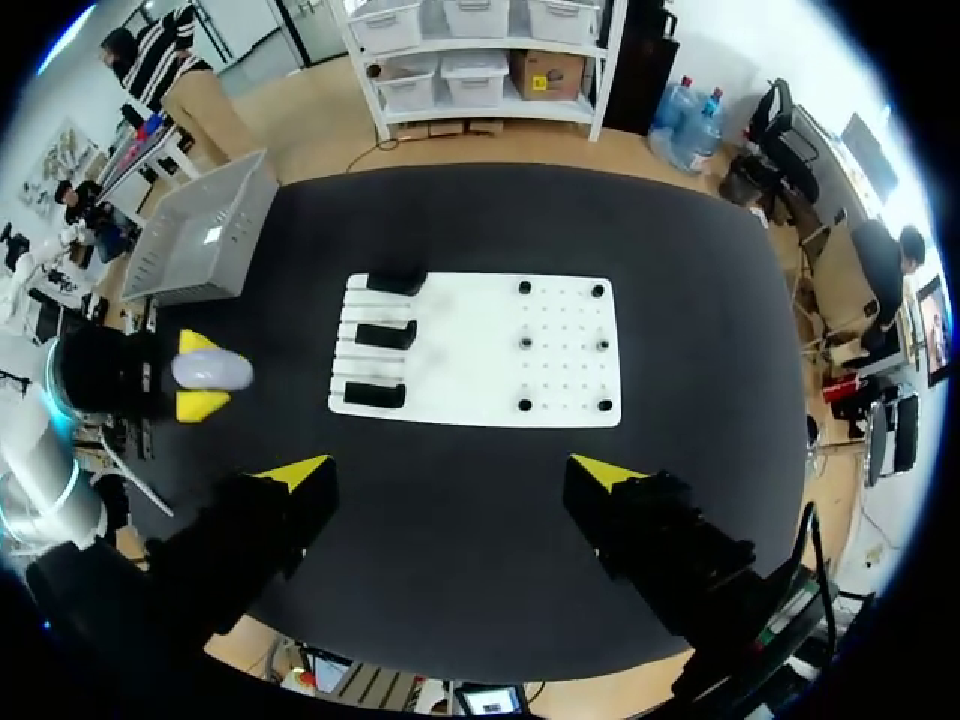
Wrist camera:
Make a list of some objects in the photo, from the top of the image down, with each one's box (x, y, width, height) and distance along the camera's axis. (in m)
white metal shelf: [384, 78, 210, 46], 1.193 m
cardboard box: [468, 118, 36, 17], 1.338 m
cardboard box: [429, 120, 36, 18], 1.360 m
white pegboard: [328, 273, 293, 155], 0.311 m

